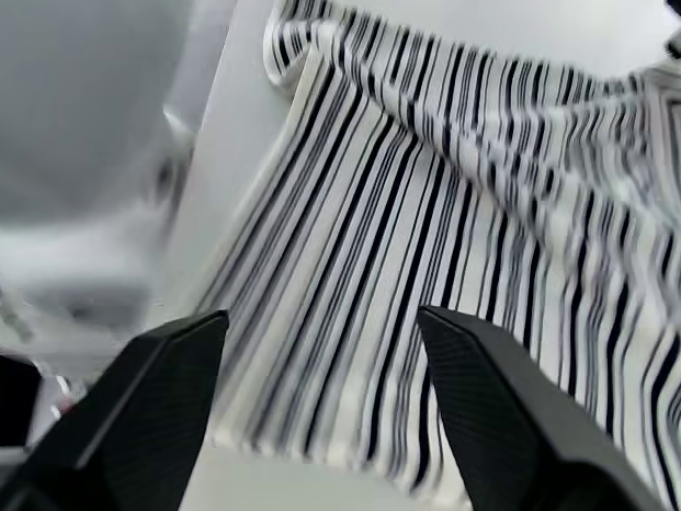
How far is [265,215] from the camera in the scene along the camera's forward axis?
17.6 centimetres

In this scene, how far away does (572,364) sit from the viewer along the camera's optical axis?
169 millimetres

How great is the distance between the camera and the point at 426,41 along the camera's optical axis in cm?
25.1

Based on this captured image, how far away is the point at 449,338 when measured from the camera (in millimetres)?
78

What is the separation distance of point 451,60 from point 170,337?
0.858ft

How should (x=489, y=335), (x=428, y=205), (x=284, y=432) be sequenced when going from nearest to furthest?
(x=489, y=335) < (x=284, y=432) < (x=428, y=205)

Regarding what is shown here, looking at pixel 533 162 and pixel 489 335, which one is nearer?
pixel 489 335

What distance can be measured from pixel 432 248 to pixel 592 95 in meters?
0.17

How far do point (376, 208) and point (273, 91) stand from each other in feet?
0.32

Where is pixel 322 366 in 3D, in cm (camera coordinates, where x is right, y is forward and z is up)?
(-0.8, 14.9, -5.1)

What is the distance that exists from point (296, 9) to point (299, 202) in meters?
0.15

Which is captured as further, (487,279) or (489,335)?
(487,279)

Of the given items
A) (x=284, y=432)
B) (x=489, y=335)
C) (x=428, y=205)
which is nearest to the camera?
(x=489, y=335)

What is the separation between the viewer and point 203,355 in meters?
0.08

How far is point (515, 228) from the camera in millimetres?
196

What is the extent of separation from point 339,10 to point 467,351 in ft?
0.88

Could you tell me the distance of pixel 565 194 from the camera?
0.20m

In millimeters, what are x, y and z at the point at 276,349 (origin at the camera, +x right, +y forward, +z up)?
(-29, 150, -43)

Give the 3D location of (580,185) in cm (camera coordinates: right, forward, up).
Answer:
(14.2, 20.3, 4.1)

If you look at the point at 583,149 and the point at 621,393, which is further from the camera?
the point at 583,149

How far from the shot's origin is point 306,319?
15.8 cm

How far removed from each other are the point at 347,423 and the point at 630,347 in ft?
0.49

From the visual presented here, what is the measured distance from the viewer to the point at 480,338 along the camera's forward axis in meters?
0.07
